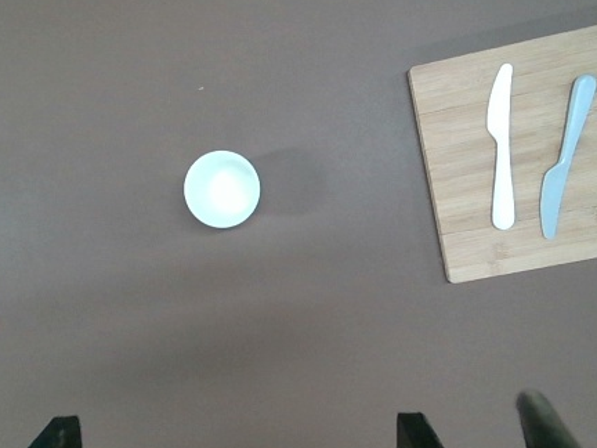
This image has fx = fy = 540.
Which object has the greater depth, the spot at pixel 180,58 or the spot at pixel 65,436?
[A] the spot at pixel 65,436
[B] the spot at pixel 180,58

[B]

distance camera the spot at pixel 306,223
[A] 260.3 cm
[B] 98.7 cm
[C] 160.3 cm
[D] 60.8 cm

[D]

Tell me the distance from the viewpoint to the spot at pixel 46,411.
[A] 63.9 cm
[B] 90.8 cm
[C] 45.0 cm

[A]

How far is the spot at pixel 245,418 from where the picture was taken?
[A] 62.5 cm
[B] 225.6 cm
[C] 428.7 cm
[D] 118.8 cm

[A]

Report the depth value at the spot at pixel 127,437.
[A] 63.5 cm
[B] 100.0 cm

[A]

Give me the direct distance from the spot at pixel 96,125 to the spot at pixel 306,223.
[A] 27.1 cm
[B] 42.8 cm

[A]

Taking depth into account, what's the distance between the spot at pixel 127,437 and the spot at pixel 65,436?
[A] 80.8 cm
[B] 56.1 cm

[B]

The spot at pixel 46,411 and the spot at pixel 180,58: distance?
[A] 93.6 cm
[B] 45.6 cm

[B]

